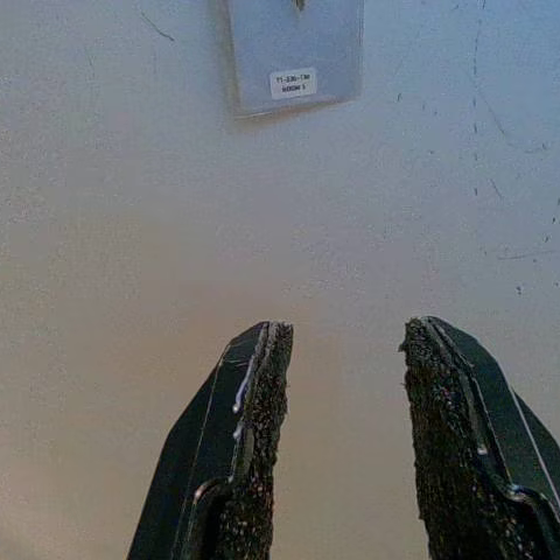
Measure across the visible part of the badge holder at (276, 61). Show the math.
Real span ≈ 5.6 cm
Endpoints: (224, 61), (362, 61)
Span in the image = 362 - 224 = 138 px
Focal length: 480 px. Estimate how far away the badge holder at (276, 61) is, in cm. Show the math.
Depth = focal length × real span / span in the image = 480 × 5.6 / 138 = 19.5 cm
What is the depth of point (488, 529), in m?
0.07
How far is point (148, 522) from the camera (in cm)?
6.7
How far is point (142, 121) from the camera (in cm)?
21.3
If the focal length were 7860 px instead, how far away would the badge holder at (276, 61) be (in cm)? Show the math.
Depth = focal length × real span / span in the image = 7860 × 5.6 / 138 = 319.0 cm
